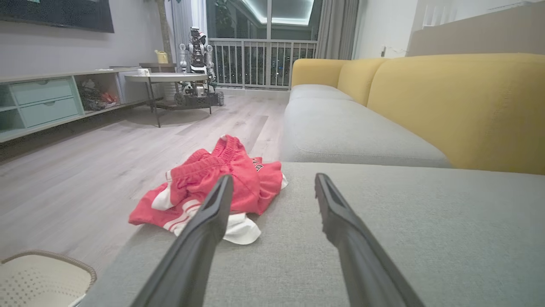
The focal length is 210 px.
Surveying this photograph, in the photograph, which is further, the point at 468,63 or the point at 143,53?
the point at 143,53

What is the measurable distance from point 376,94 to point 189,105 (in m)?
2.297

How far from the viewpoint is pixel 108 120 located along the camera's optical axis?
223.7 cm

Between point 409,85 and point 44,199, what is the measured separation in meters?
1.923

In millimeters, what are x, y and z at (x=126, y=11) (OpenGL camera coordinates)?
(-1848, 1908, -2503)

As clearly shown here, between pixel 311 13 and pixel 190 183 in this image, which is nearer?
pixel 190 183

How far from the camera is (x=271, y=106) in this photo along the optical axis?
3183 millimetres

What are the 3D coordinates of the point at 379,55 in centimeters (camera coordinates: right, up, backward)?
(118.7, 120.1, -227.9)

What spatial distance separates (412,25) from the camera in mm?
1627

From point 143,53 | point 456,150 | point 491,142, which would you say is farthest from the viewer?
point 143,53

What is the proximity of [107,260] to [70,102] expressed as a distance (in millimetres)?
1680

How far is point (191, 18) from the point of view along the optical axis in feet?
11.562

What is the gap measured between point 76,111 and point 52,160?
59.6 cm

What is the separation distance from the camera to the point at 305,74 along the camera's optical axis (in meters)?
2.862

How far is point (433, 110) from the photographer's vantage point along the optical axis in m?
0.858

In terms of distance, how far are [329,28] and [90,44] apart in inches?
129.68

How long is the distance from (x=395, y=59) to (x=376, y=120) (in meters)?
0.695

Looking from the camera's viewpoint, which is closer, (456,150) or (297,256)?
(297,256)

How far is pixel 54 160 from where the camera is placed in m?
1.331

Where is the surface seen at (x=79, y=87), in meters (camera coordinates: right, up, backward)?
(-1.904, 0.740, -1.953)

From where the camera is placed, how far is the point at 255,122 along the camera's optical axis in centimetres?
231.4

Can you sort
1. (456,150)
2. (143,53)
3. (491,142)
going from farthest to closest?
(143,53), (456,150), (491,142)

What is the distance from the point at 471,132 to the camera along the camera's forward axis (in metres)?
0.667
